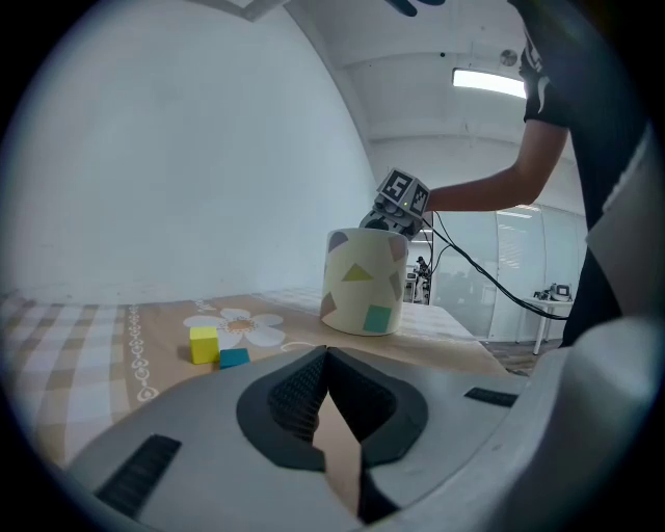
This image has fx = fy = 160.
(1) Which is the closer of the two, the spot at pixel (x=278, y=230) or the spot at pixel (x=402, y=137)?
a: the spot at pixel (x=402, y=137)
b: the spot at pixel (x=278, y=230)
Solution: b: the spot at pixel (x=278, y=230)
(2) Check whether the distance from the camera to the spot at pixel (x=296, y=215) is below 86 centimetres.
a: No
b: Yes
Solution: b: Yes
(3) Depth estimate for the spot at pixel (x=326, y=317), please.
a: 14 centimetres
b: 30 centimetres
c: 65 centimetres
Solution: b: 30 centimetres
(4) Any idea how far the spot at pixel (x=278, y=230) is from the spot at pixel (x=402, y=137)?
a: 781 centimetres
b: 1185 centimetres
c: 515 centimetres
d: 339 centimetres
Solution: d: 339 centimetres
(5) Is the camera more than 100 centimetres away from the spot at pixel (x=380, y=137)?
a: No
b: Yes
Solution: b: Yes
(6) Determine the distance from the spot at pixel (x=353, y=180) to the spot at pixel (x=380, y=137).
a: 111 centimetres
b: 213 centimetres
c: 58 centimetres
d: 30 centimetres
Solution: b: 213 centimetres
